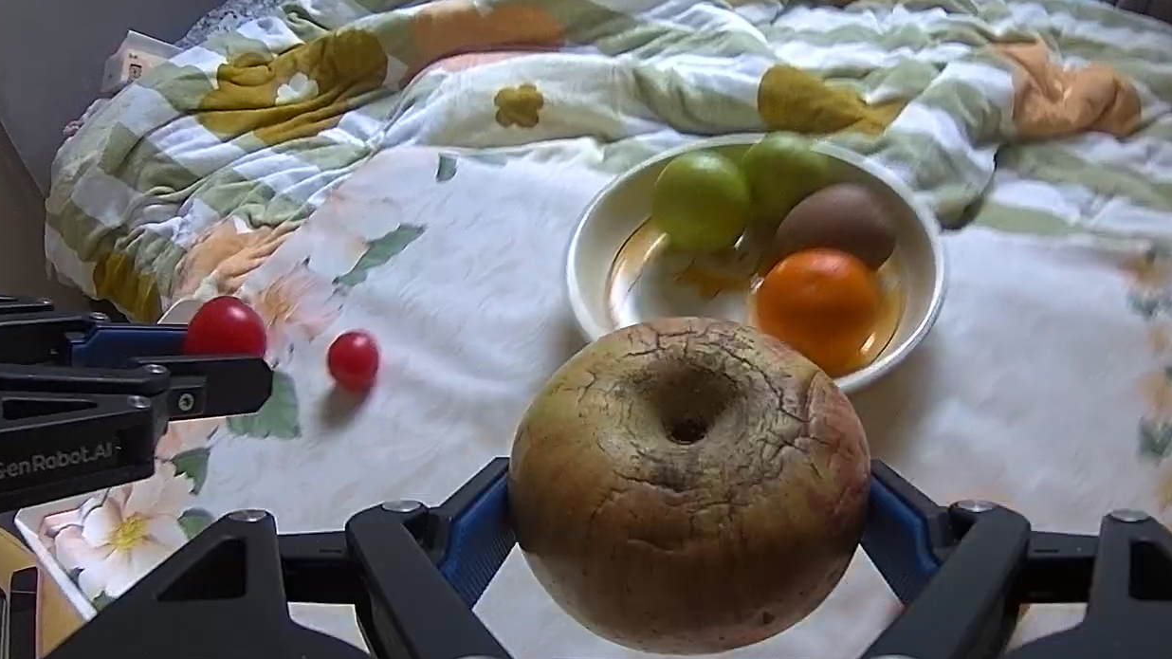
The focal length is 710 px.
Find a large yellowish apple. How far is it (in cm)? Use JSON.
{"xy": [686, 470], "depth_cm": 10.8}
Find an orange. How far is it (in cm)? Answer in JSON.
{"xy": [817, 299], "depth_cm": 30.7}
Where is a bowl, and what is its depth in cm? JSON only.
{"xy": [628, 278], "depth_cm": 38.2}
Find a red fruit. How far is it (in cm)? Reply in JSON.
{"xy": [354, 350], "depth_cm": 34.2}
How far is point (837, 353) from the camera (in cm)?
30.8
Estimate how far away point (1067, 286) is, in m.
0.36
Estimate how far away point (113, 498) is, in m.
0.30
